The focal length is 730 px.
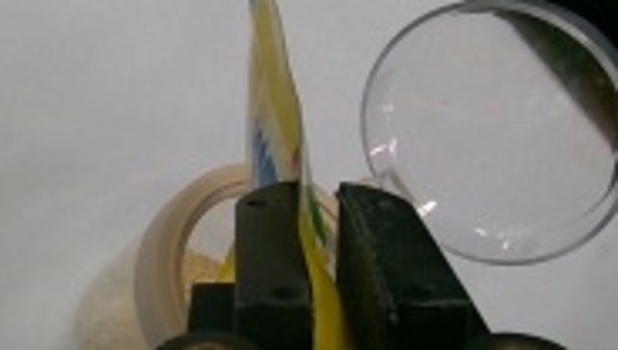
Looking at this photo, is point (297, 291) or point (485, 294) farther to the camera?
point (485, 294)

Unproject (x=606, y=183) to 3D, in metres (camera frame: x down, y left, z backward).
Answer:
(0.003, -0.080, -0.207)

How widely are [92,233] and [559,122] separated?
0.598 ft

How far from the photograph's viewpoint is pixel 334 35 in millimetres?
404

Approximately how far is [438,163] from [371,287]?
15.0 cm

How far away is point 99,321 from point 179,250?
0.300 feet

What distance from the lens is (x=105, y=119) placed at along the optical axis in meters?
0.32

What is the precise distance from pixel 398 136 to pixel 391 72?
2.1 cm

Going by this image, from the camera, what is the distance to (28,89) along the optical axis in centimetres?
30.2

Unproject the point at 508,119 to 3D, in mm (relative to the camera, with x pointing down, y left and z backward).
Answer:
(-16, -57, -218)

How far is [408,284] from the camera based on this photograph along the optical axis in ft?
0.27

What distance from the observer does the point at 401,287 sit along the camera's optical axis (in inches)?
3.22

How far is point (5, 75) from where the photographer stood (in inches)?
11.75

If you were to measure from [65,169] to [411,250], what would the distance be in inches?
9.30

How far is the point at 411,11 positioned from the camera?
1.451 ft

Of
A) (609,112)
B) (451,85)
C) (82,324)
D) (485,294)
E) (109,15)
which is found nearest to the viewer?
(609,112)

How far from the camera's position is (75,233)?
289mm

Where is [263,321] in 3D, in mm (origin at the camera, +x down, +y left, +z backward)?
(17, 5, -82)

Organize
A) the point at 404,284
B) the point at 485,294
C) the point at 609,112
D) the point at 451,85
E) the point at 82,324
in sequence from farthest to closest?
the point at 485,294
the point at 82,324
the point at 451,85
the point at 609,112
the point at 404,284

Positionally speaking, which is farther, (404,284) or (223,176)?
(223,176)

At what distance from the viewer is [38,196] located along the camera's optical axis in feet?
0.94

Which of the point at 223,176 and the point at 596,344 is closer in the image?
the point at 223,176

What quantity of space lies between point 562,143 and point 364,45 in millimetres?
214
